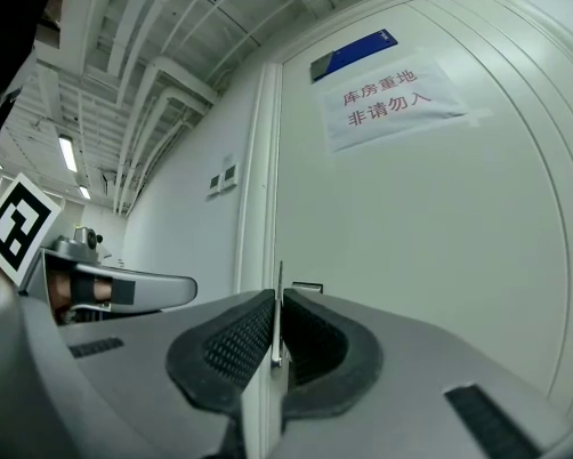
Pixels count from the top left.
the spot at (305, 361) depth from viewpoint:
7.9 cm
the spot at (280, 226) depth from viewpoint:
42.0 cm
the spot at (237, 151) depth from viewpoint:
60.7 cm
the spot at (374, 174) depth from viewpoint:
29.4 cm
the spot at (132, 283) depth from viewpoint:
10.1 cm
the spot at (333, 219) depth from viewpoint:
33.6 cm
the spot at (324, 184) depth (from camera):
36.0 cm
